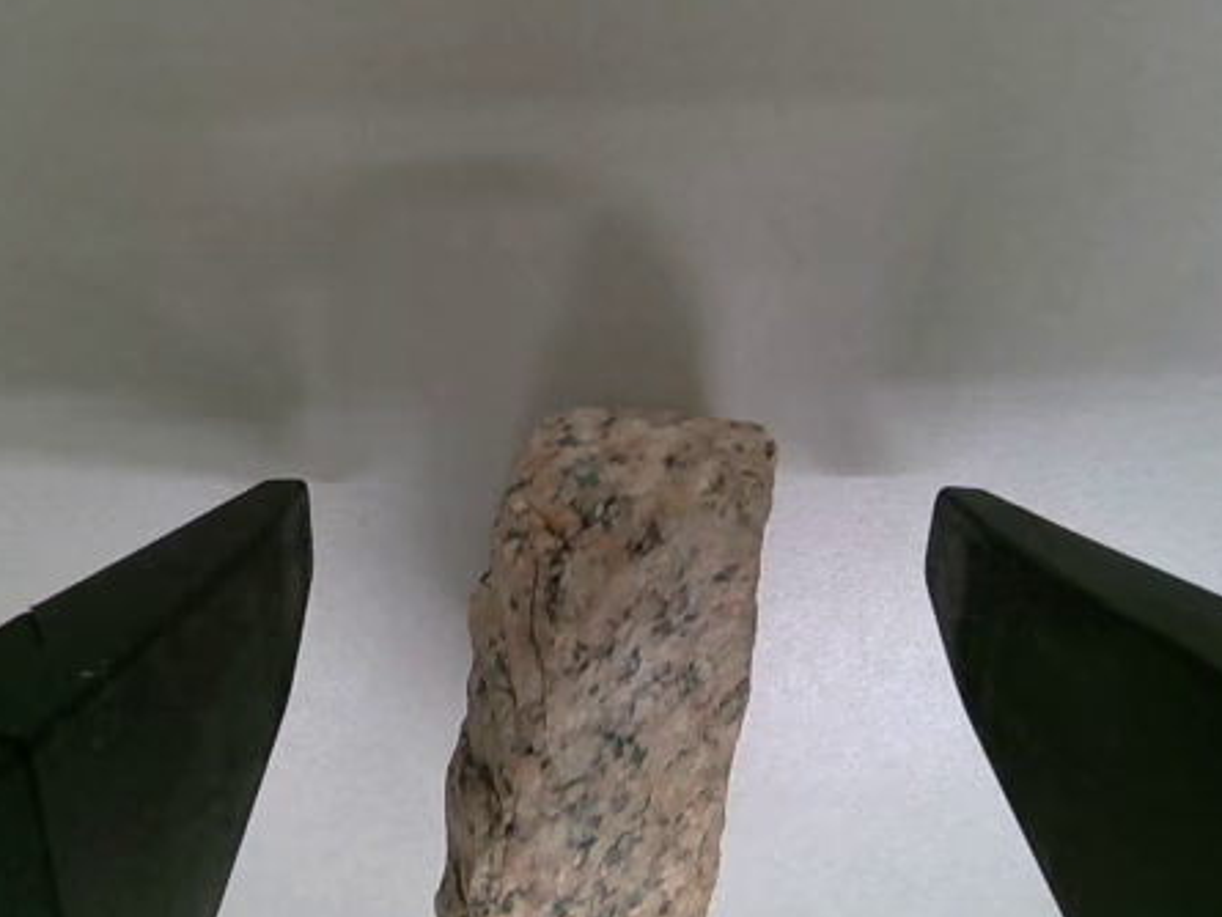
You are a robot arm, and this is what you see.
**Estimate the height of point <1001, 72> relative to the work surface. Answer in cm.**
0.0 centimeters

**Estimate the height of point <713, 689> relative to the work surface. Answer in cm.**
2.8 centimeters

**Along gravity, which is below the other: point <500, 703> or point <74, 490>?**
point <74, 490>

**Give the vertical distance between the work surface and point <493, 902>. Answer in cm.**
3.9 centimeters

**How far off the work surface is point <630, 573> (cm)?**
3.8 centimeters

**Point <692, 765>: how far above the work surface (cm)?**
2.9 centimeters

